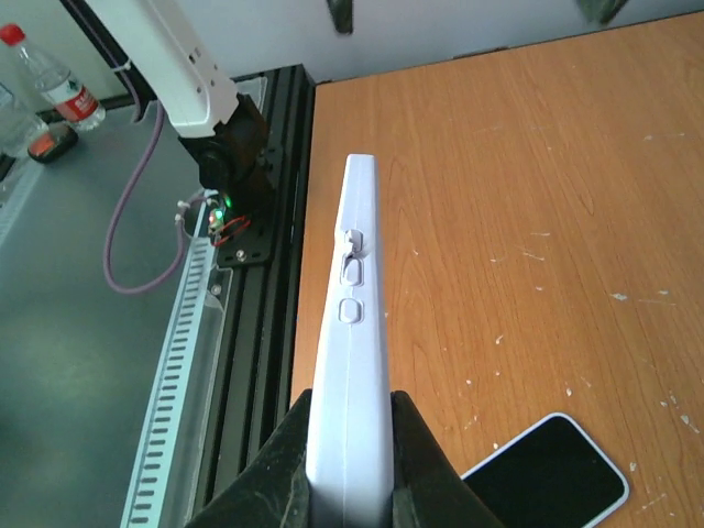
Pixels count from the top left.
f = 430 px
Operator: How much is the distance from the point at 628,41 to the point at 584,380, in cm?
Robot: ~50.0 cm.
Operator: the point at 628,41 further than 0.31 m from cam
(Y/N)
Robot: Y.
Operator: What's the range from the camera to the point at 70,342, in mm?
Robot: ~520 mm.
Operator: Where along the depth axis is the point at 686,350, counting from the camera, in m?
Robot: ~0.368 m.
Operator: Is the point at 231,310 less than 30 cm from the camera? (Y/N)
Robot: N.
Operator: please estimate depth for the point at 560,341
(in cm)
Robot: ~39.5 cm.
